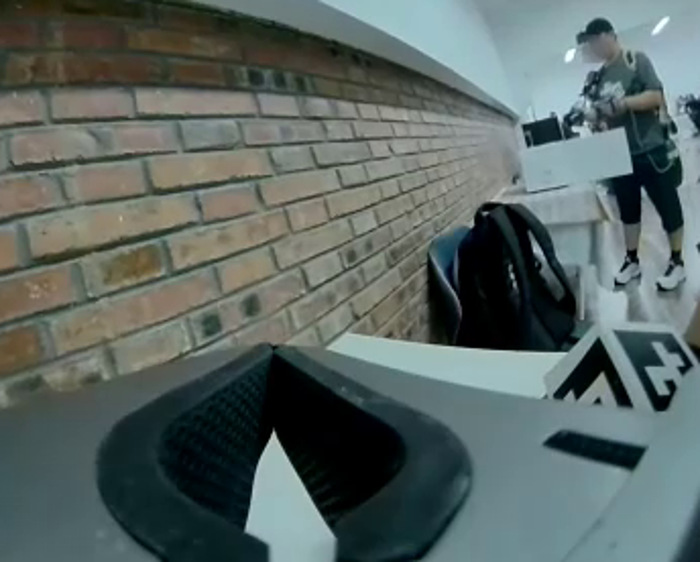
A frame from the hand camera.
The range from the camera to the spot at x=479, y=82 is 1704 millimetres.
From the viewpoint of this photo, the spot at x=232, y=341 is 497 millimetres away.
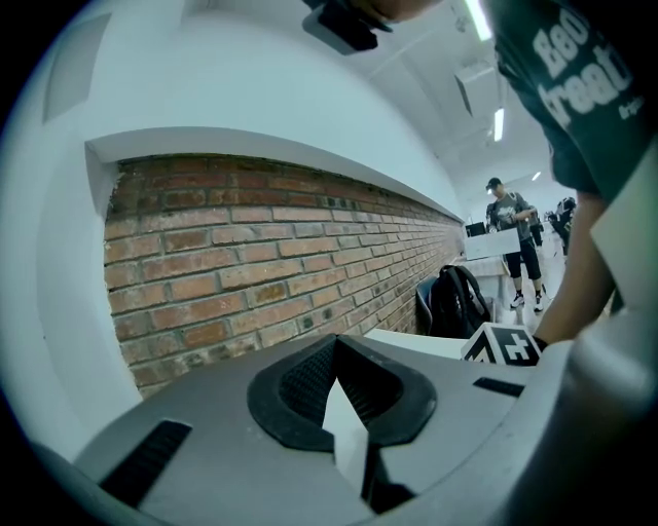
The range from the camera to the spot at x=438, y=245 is 1603 millimetres.
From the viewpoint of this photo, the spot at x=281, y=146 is 406 millimetres away.
